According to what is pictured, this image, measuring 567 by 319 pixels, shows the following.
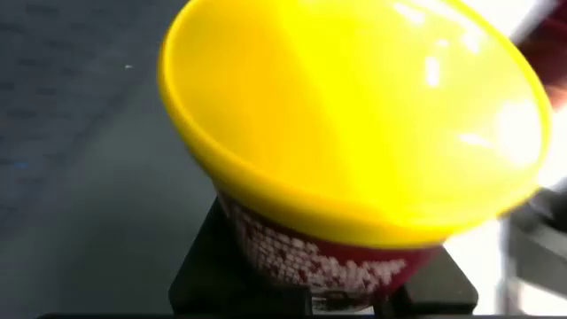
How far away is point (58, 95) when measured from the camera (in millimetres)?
226

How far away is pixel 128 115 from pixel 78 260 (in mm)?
147

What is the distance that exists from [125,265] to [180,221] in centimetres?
4.8

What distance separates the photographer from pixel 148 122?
0.292 metres

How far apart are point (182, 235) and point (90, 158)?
11.5cm

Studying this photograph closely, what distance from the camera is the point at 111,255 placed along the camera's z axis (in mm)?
214

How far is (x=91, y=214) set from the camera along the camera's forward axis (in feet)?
0.752

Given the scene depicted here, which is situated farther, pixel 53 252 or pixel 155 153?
pixel 155 153

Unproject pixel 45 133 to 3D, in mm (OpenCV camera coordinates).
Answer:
(-183, -25, 225)

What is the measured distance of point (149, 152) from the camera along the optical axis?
0.890ft

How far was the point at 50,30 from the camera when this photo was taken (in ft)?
0.668

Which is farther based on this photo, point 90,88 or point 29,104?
point 90,88

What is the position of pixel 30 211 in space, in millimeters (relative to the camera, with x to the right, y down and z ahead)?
(-193, 35, 224)

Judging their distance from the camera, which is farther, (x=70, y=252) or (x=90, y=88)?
(x=90, y=88)

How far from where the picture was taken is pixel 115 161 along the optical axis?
261 millimetres

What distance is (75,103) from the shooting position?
0.802 ft

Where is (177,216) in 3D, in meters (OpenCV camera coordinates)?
(-0.085, 0.042, 0.239)

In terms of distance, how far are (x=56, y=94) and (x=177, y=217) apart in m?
0.133

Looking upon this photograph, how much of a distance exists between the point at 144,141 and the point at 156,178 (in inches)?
1.80

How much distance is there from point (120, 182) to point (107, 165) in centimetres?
2.3

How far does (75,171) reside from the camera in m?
0.250
